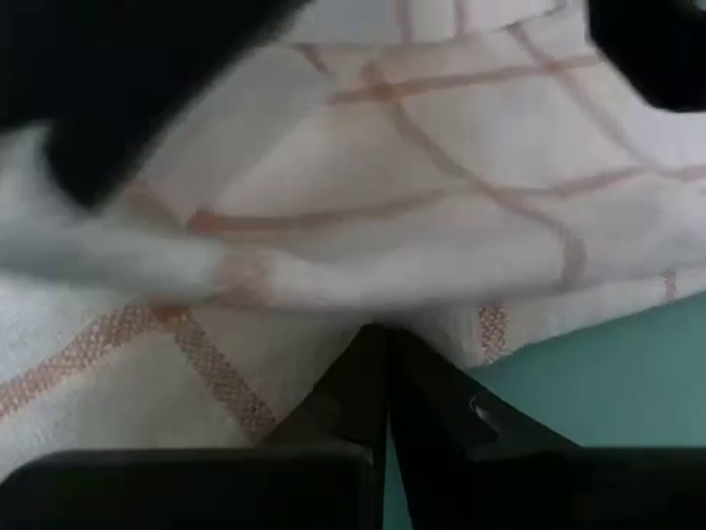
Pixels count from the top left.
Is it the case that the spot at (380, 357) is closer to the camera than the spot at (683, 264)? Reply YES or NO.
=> YES
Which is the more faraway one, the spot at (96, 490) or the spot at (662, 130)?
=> spot at (662, 130)
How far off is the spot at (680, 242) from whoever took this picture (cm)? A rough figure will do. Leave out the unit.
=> 13
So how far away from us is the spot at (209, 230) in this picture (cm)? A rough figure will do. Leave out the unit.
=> 11
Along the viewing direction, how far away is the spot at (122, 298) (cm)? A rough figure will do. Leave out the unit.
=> 10
